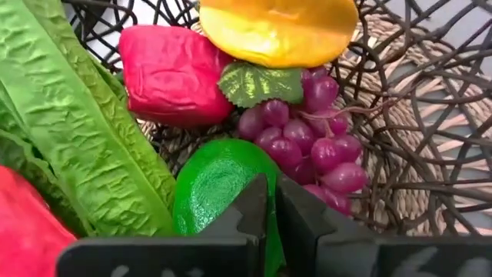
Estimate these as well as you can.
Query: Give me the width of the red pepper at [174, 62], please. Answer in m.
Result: Roughly 0.06 m.
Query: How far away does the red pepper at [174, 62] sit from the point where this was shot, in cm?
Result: Roughly 15 cm.
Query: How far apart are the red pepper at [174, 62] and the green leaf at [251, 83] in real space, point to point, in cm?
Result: They're about 5 cm apart.
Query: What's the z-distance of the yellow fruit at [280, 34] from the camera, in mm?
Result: Estimated at 147 mm.
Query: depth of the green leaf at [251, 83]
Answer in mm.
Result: That's 151 mm.
